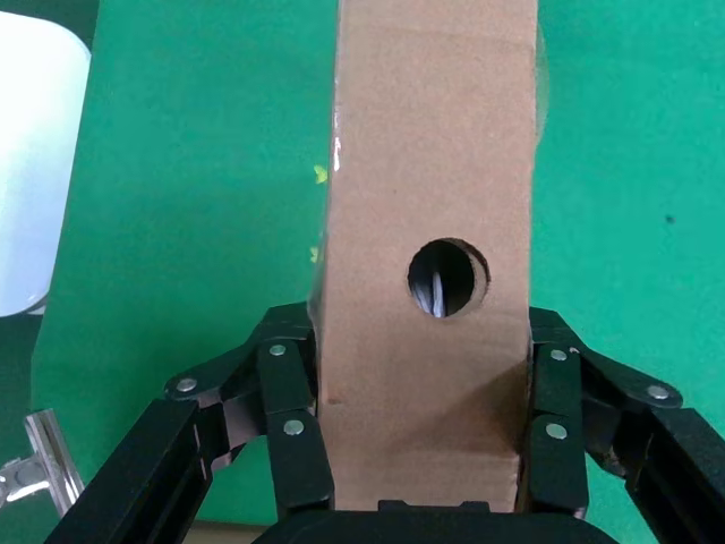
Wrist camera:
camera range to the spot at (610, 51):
379 millimeters
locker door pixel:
Not in this picture
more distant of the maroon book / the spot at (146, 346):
Not in view
